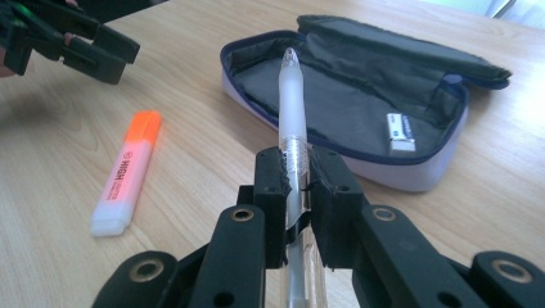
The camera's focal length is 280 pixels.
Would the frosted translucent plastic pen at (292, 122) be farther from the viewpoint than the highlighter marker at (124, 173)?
No.
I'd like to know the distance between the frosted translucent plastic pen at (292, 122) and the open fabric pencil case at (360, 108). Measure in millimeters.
I get 179 mm.
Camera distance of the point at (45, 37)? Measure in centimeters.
It's 20.7 cm away.
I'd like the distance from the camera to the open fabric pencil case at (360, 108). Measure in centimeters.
It's 26.0 cm away.
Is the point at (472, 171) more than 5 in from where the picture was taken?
Yes.
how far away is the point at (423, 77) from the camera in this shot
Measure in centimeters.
Looks like 25.0 cm.
